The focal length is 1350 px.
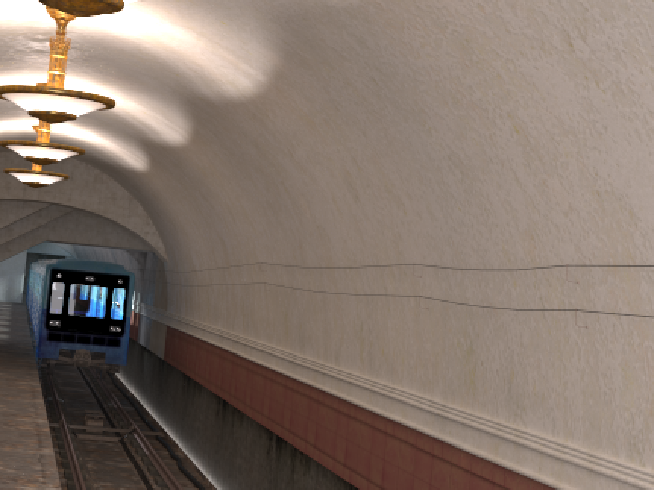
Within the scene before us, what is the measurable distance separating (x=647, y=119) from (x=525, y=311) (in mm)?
2339

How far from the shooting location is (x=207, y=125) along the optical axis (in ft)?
45.7

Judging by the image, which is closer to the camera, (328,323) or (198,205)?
(328,323)

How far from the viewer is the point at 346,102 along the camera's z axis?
944cm

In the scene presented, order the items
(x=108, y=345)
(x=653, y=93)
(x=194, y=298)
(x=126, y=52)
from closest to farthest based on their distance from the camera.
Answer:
(x=653, y=93), (x=126, y=52), (x=194, y=298), (x=108, y=345)

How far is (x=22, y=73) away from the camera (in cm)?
1450

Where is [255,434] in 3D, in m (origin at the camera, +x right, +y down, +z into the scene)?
(-0.89, 2.33, 16.74)

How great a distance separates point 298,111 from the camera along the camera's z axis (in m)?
10.7

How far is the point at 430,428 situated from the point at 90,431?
16.2 metres

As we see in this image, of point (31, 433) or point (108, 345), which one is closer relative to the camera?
point (31, 433)

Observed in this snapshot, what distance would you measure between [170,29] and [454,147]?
3.46 metres

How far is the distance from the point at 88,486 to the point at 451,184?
416 inches

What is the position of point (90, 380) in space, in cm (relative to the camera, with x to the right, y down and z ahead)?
(-626, 359, 3543)

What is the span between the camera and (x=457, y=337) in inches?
364

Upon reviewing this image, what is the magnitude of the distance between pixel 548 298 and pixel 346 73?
7.24ft

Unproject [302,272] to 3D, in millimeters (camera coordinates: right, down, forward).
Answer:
(-253, 275, 13745)

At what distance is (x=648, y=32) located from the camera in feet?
17.8

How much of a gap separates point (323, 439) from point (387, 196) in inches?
145

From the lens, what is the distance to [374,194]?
10.3 meters

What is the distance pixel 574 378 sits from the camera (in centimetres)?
742

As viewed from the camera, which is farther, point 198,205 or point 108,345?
point 108,345

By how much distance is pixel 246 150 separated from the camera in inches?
530

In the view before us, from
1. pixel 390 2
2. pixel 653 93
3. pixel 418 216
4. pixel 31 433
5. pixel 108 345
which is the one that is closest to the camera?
pixel 653 93
